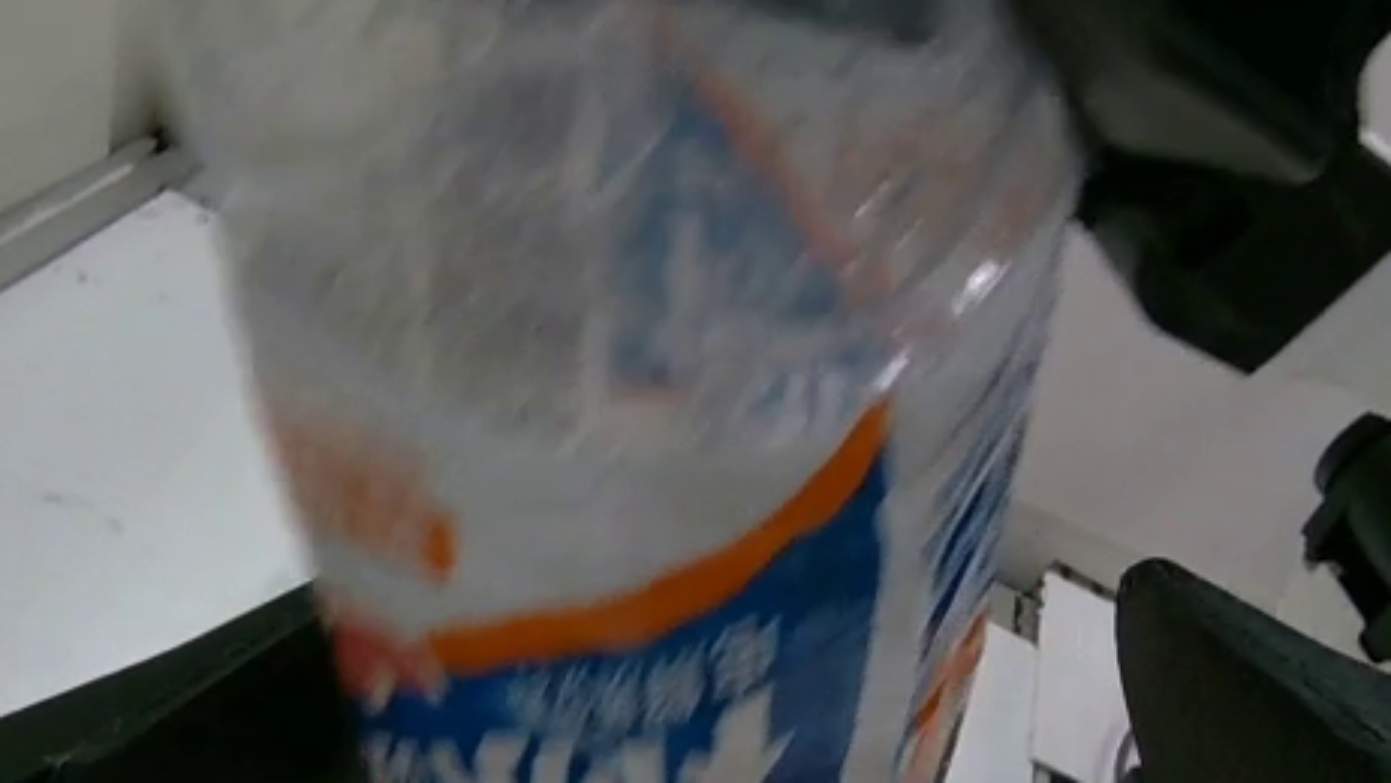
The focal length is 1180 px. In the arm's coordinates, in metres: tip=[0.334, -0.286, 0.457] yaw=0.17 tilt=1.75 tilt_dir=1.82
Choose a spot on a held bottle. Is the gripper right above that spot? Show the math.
Held bottle: at (678, 462)
Going straight down, the gripper lands at: (757, 578)
Error right in the image ~ -0.025 m
Error up in the image ~ -0.043 m (measured parallel to the ground, though from here the point appears above the landing spot)
Image right, in the arm's axes = (cos(yaw), sin(yaw)) = (cos(0.17), sin(0.17)) = (0.986, 0.169)
Image up, in the arm's axes = (-sin(yaw), cos(yaw)) = (-0.169, 0.986)
Move = error right * image right + error up * image up = -0.025 * (0.986, 0.169) + (-0.043) * (-0.169, 0.986) = (-0.017, -0.047) m
Target = tip + move = (0.334, -0.286) + (-0.017, -0.047) = (0.317, -0.333) m
Length of the move = sqrt((-0.017)**2 + (-0.047)**2) = 0.050 m
Lined up (within 0.02 m)? 0.050 >= 0.02, so no
